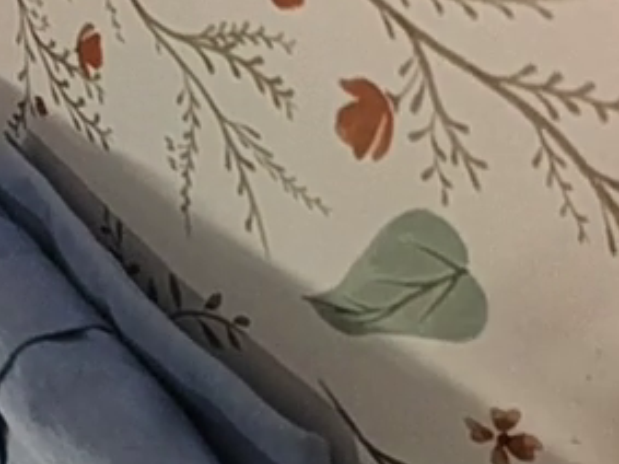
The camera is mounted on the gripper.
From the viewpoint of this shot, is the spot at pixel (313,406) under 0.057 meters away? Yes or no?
no
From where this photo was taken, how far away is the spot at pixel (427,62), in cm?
About 9.6 centimeters.
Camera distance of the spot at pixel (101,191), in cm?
About 16.3 centimeters from the camera.
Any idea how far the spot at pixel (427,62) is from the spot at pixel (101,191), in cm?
I'd say 9.3 centimeters.
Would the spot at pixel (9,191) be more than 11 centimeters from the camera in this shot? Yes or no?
yes
